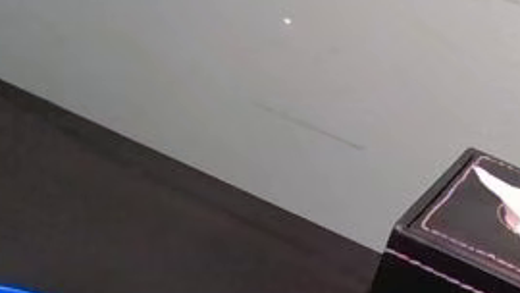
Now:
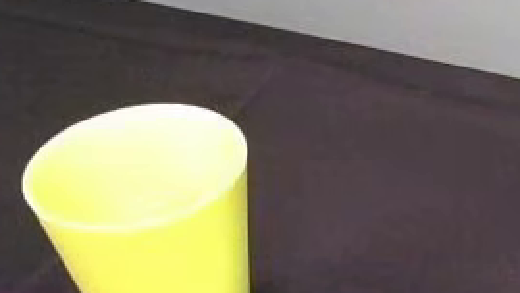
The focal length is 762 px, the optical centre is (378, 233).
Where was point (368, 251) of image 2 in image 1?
[35, 280]
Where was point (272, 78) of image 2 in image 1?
[0, 126]
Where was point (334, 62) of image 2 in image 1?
[63, 128]
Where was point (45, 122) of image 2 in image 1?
out of view
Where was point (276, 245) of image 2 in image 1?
out of view
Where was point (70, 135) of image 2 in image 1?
out of view
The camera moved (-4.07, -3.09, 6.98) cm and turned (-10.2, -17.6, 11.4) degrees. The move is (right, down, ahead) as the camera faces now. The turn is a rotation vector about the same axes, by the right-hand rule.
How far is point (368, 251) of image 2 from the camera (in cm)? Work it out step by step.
Match in image 1: (35, 280)
Lens distortion: small
Corrected for the turn = (35, 280) rotated by (10.2, 17.6, -11.4) degrees = (290, 185)
Parallax in x = 290 - 368 = -78 px
Pixels from centre = 290 - 378 = -88 px
Depth = (focal length * move right - pixels from centre * move ahead) / parallax = (762 * (-4.07) - (-88) * 6.98) / (-78) = (-3101.34 - (-614.24)) / (-78) = -2487.1 / (-78) = 31.9 cm
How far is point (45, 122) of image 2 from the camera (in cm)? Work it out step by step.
Match in image 1: out of view, so can't triangulate
Depth by eye ≈ 39.6 cm
